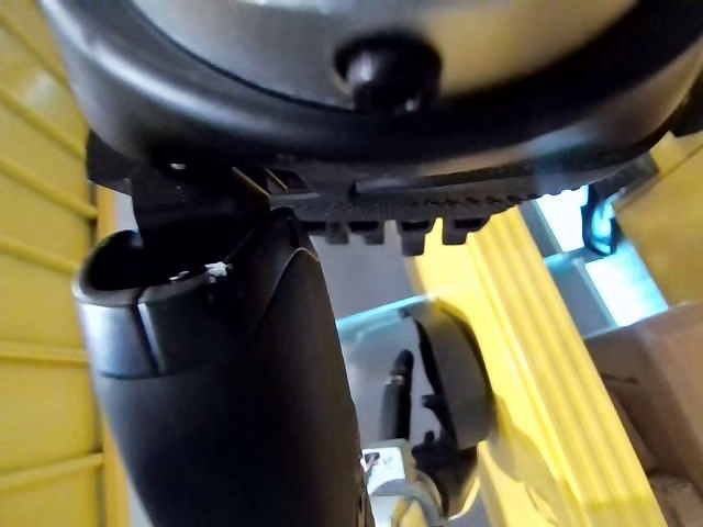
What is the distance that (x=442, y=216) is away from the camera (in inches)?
3.34

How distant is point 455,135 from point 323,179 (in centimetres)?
2.4

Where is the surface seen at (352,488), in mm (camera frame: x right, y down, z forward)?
(-2, 55, 83)

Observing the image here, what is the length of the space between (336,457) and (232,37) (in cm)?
8.2

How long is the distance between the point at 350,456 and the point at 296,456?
23 millimetres

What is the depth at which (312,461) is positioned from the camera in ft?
0.222

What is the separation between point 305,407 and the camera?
0.065 m

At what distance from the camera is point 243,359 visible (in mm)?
53

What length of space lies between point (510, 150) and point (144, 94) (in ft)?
0.199

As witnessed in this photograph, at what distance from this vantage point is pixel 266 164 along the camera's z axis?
59 mm

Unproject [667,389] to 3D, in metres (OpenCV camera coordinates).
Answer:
(0.364, 0.142, 0.388)

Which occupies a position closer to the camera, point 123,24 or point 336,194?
point 123,24

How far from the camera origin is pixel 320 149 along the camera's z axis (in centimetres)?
5.4

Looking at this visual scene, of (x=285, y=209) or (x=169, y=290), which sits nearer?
(x=169, y=290)

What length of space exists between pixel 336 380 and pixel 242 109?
0.059 meters

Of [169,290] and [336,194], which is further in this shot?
[336,194]

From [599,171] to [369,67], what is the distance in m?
0.047

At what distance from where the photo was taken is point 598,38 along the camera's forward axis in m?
0.050

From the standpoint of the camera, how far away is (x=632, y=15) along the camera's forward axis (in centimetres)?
4.8

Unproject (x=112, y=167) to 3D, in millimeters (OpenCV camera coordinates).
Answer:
(-48, -20, 65)

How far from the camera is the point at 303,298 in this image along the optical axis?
6.6 cm
